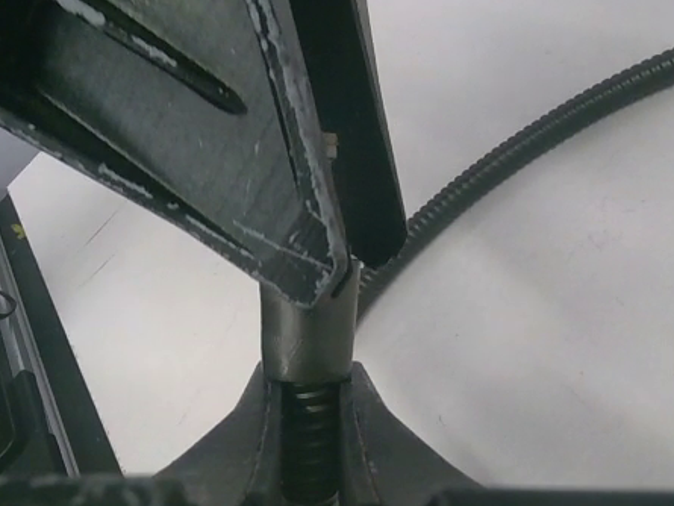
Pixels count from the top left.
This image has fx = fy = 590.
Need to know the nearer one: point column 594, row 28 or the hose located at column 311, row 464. the hose located at column 311, row 464
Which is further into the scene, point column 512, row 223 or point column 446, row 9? point column 446, row 9
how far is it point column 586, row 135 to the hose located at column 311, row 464 21 cm
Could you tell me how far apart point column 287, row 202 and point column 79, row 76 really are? 4 cm
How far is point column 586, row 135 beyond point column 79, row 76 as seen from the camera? 16 cm
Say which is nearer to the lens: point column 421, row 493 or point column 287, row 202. point column 421, row 493
